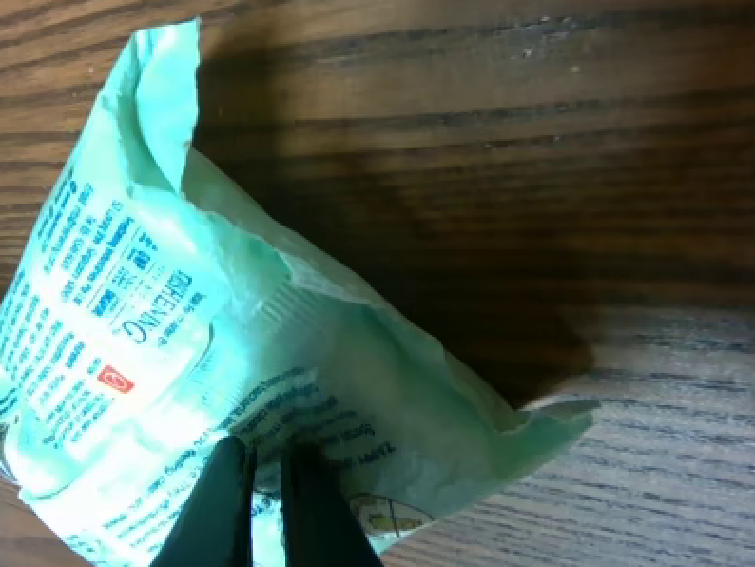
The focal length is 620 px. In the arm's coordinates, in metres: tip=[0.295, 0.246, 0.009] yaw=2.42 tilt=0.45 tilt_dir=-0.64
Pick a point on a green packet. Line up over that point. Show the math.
Green packet: pixel (187, 332)
Spot straight below the gripper: (288, 472)
Error right in the image ≈ -0.015 m
Error up in the image ≈ 0.024 m
Image right, in the arm's axes = (cos(yaw), sin(yaw)) = (cos(2.42), sin(2.42)) = (-0.751, 0.661)
Image up, in the arm's axes = (-sin(yaw), cos(yaw)) = (-0.661, -0.751)
Move = error right * image right + error up * image up = -0.015 * (-0.751, 0.661) + 0.024 * (-0.661, -0.751) = (-0.005, -0.028) m
New position = tip + move = (0.295, 0.246) + (-0.005, -0.028) = (0.290, 0.218) m
Distance to move = sqrt((-0.005)^2 + (-0.028)^2) = 0.028 m
Lined up before moving (within 0.02 m)? 0.028 >= 0.02, so no
